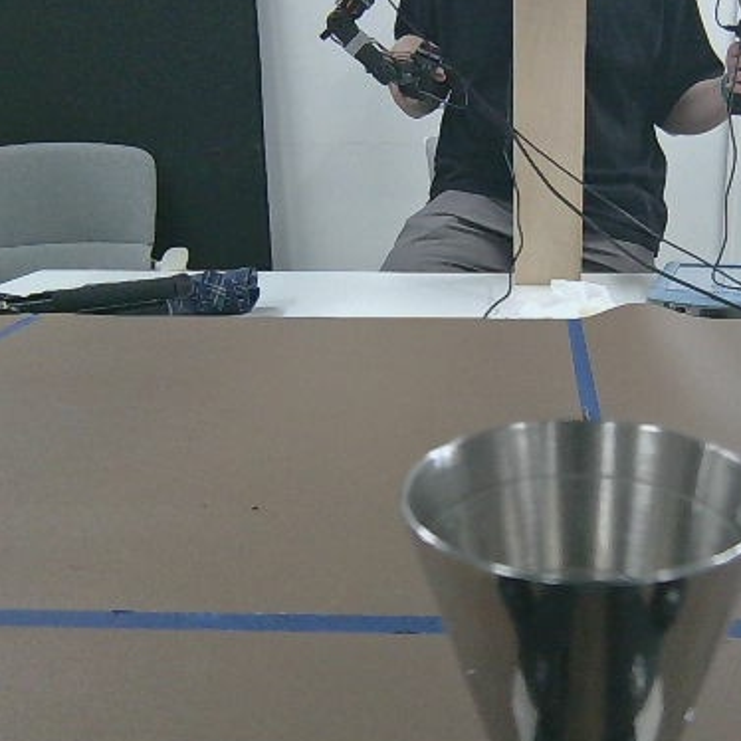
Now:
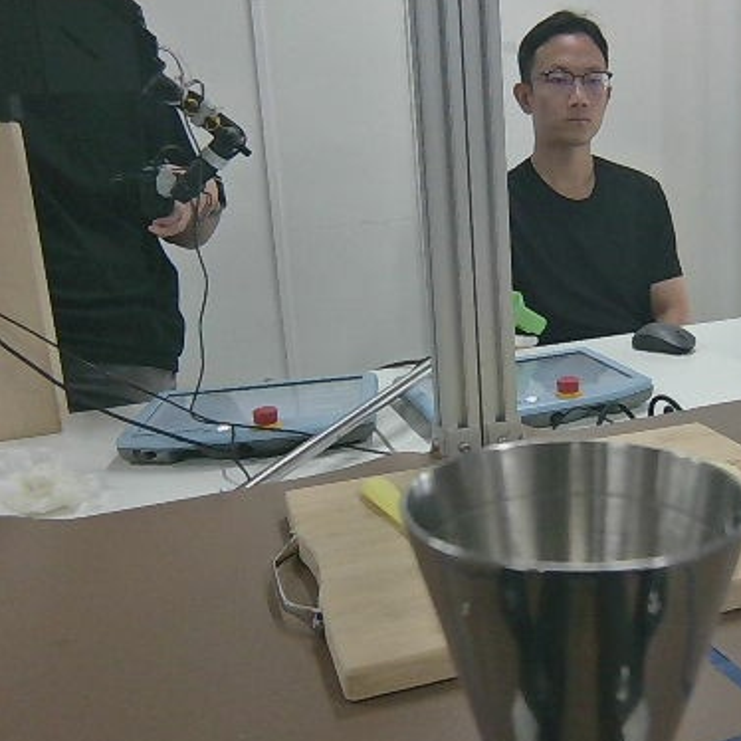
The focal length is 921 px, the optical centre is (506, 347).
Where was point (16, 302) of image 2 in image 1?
[563, 148]
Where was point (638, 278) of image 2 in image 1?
out of view
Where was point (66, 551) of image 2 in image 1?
[719, 340]
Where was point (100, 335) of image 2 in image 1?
[600, 208]
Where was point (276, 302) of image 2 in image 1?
[718, 215]
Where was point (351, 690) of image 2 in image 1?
out of view
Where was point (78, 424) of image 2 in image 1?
[593, 280]
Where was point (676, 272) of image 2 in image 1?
out of view
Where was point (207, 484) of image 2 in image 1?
out of view
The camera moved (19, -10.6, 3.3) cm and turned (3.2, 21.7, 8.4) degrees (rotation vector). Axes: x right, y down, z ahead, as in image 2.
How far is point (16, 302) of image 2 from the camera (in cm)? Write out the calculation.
Match in image 1: (563, 148)
Lens distortion: small
Without the rotation = (563, 148) rotated by (-3.2, -21.7, -8.4) degrees = (178, 212)
Disparity in x = 178 − 16 = 162 px
Pixels from centre = 178 − 506 = -328 px
Depth = (focal length × move right − pixels from centre × move ahead) / disparity = (921 × 19 − (-328) × 3.3) / 162 = (17499 − (-1082.4)) / 162 = 18581.4 / 162 = 114.7 cm
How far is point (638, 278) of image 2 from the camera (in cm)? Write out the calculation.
Match in image 1: out of view, so can't triangulate
Depth by eye ≈ 190.9 cm
